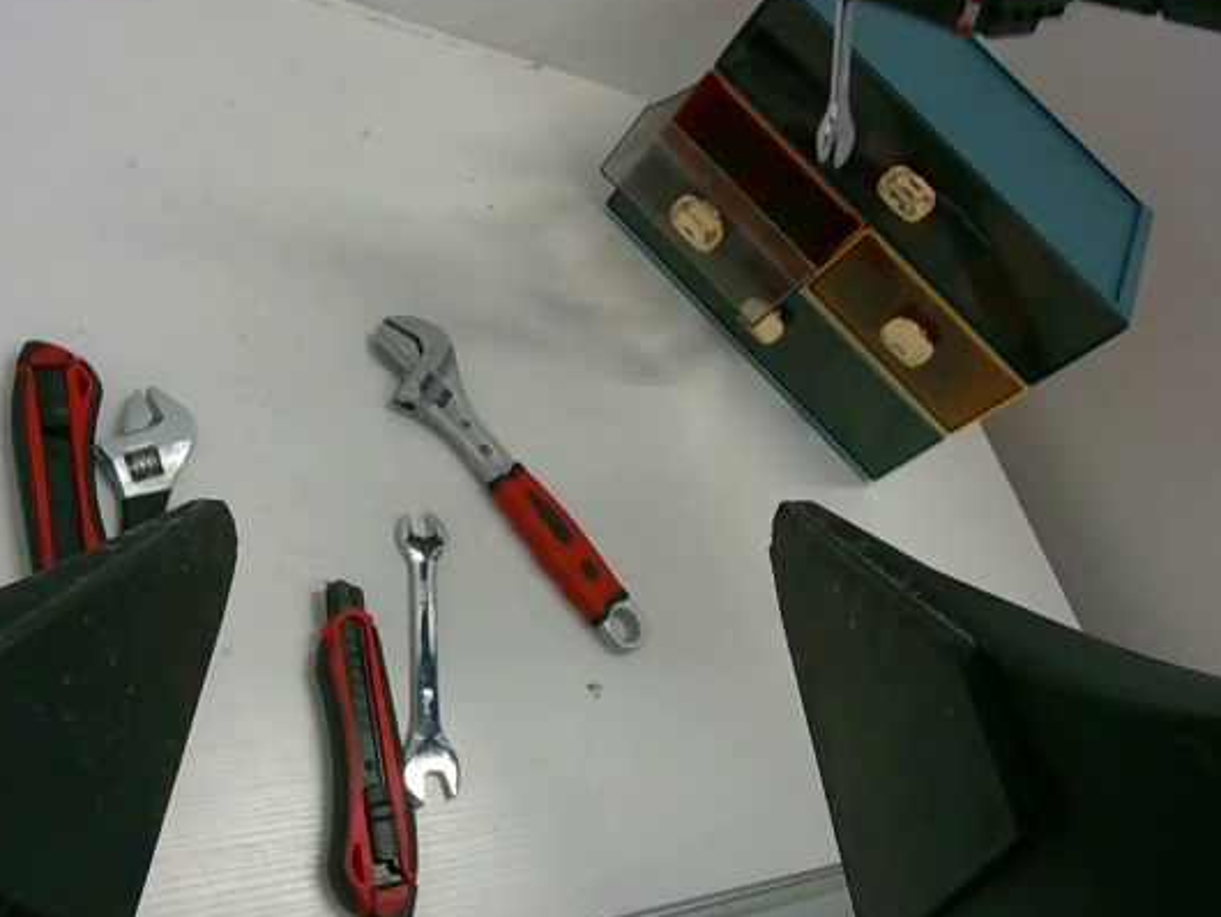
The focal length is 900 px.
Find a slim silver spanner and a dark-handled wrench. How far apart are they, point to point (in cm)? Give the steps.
Slim silver spanner: pixel (429, 754), depth ≈ 44.4 cm
Dark-handled wrench: pixel (143, 459), depth ≈ 44.2 cm
Gap in the image plane ≈ 20.3 cm
Depth gap = 44.4 - 44.2 = 0.2 cm
Total distance = √(gap in the image plane² + depth gap²) = √(20.3² + 0.2²) = 20.3 cm
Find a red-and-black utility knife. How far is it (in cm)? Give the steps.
Location: (374, 828)
Edge pixels: (330, 757), (401, 753)
Apparent span = √((401 - 330)² + (757 - 753)²) = 71 px
Physical span ≈ 3.3 cm
Distance = focal length · physical span / apparent span = 900 · 3.3 / 71 = 41.8 cm
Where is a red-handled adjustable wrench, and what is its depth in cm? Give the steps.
Location: (408, 344)
Edge pixels: (386, 321), (615, 648)
Apparent span = √((615 - 386)² + (648 - 321)²) = 399 px
Physical span ≈ 24.2 cm
Distance = focal length · physical span / apparent span = 900 · 24.2 / 399 = 54.6 cm
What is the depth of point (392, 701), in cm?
43.7
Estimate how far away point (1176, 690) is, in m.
0.07
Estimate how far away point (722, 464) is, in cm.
66.3
